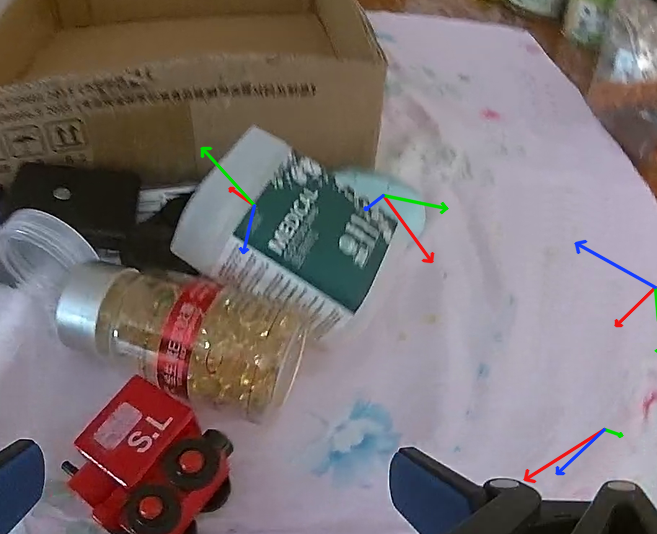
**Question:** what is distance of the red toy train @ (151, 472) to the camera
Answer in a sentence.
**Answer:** Relative to the camera, the red toy train @ (151, 472) sits at a depth of 0.158 meters.

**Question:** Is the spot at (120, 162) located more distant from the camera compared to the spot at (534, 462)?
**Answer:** yes

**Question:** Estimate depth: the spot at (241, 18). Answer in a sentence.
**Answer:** From the viewpoint of this photo, the spot at (241, 18) is 0.437 meters away.

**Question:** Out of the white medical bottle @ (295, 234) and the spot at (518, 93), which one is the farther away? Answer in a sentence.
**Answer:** Of the white medical bottle @ (295, 234) and the spot at (518, 93), the camera is farther from the spot at (518, 93).

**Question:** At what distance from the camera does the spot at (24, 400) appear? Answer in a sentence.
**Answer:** The camera's distance to the spot at (24, 400) comes out to 0.194 meters.

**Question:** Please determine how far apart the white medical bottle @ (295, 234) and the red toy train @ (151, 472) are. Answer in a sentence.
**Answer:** The straight-line distance between the white medical bottle @ (295, 234) and the red toy train @ (151, 472) is 0.100 meters.

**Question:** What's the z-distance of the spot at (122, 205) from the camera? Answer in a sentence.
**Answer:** The camera's distance to the spot at (122, 205) comes out to 0.248 meters.

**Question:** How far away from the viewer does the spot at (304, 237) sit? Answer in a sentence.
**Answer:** The range from the camera to the spot at (304, 237) is 0.202 meters.

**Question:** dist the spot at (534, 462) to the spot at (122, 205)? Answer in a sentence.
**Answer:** The distance of the spot at (534, 462) from the spot at (122, 205) is about 0.222 meters.

